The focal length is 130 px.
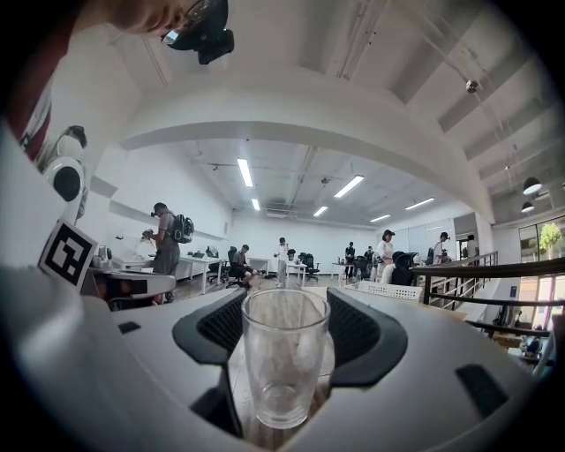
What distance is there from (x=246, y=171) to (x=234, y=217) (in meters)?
4.027

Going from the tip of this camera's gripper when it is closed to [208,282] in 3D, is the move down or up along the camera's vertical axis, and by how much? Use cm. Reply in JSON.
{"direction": "down", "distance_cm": 167.0}

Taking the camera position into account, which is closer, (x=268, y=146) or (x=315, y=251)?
(x=268, y=146)

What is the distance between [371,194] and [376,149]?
472.0cm

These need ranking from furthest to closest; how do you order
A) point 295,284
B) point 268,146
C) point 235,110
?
point 295,284
point 268,146
point 235,110

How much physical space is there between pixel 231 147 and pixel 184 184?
151.3 cm

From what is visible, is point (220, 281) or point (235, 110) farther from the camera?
point (220, 281)

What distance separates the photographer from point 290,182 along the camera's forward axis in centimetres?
435.1

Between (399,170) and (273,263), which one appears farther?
(273,263)

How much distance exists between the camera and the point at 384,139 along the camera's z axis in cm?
105.4

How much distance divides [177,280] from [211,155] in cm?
341.0

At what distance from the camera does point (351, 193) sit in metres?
5.139

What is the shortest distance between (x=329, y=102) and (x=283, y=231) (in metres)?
5.648

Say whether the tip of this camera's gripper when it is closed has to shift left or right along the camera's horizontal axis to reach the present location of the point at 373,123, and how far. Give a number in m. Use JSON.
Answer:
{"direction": "right", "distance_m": 0.966}

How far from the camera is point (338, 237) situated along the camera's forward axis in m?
6.537

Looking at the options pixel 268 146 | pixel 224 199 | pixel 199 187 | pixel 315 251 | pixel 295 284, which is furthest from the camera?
pixel 315 251

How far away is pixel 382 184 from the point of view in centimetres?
412.7

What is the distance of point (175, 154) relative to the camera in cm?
230.3

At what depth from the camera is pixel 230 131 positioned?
1039 millimetres

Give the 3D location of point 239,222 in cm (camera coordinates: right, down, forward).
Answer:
(-226.8, -6.9, 638.3)

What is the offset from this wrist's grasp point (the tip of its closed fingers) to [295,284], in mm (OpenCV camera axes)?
(349, 2090, 4377)

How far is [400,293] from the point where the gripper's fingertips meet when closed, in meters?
0.822

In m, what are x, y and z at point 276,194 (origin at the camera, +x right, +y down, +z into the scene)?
(-0.359, -1.203, 5.318)

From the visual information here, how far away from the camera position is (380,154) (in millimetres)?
1120

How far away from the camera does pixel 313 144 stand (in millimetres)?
1157

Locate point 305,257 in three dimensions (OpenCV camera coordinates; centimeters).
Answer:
(91.3, 149.1, 587.4)

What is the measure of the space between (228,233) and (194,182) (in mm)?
3251
